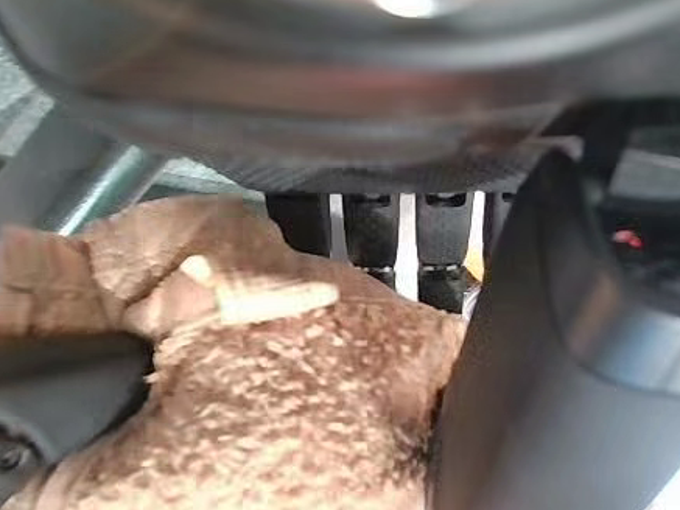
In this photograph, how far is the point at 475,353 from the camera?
7.0 centimetres

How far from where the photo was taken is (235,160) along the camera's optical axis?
0.252 feet

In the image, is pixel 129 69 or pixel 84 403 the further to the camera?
pixel 84 403

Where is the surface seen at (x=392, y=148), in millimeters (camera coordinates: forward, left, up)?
(66, -8, 14)

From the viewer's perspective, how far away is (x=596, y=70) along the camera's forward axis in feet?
0.16

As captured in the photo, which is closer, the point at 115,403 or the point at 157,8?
the point at 157,8

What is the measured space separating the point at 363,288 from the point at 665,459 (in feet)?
0.25

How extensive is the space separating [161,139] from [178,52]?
0.054 feet

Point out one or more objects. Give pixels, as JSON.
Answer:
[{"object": "nubbly fabric", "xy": [252, 401]}]

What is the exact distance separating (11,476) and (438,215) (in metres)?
0.11

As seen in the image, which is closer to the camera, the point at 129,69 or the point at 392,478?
the point at 129,69

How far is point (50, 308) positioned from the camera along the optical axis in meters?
0.12

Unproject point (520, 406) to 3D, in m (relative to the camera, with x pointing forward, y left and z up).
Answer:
(0.058, -0.024, -0.020)

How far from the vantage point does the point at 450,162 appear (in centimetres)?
7.1

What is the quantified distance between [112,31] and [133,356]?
73 millimetres

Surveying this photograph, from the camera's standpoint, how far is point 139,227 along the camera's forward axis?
124mm

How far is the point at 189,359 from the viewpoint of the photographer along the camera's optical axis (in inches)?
4.21

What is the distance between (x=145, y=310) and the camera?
0.12 meters
